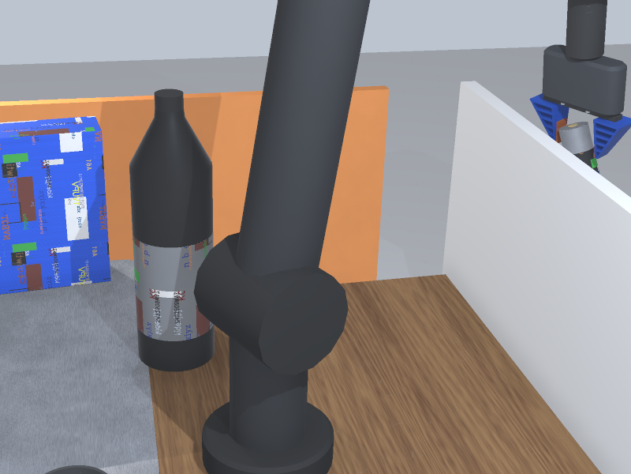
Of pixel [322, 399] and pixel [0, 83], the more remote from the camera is pixel [0, 83].
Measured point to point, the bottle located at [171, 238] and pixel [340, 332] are 242 mm apart.
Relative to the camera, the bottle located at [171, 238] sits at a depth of 1063 mm.
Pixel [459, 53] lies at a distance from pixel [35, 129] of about 4893 mm.
